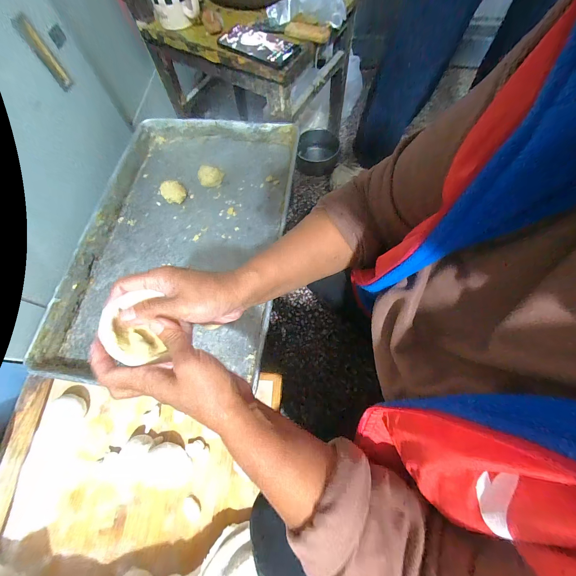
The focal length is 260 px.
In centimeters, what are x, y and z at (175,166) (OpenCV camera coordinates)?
(-27.1, -29.2, 62.1)

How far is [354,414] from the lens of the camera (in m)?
0.641

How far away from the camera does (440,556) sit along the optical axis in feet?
0.612

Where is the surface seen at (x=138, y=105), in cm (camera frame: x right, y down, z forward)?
(-38.9, -47.4, 66.7)

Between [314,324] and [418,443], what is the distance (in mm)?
549

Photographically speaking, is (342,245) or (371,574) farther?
(342,245)

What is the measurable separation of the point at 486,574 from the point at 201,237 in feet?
1.865

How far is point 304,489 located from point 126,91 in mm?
881

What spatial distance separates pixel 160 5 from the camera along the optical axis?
1.748 ft

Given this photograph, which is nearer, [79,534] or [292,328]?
[79,534]

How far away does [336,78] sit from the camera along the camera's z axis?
30.72 inches

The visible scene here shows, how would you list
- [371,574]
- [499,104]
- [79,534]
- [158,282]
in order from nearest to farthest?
[499,104] → [371,574] → [158,282] → [79,534]

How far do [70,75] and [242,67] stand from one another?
33.4 cm

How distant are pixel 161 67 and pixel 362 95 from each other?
70.7 cm

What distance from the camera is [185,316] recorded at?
24.7 centimetres

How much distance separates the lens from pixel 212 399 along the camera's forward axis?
0.212 meters

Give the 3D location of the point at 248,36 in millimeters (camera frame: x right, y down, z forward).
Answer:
(-82, -518, 529)

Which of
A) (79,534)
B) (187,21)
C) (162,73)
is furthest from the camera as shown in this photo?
(162,73)

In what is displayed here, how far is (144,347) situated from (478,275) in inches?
11.19

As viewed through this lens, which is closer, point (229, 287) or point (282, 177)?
point (229, 287)

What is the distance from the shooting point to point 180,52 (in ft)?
1.959

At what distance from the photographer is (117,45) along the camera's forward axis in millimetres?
593

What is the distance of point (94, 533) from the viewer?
1.232 feet
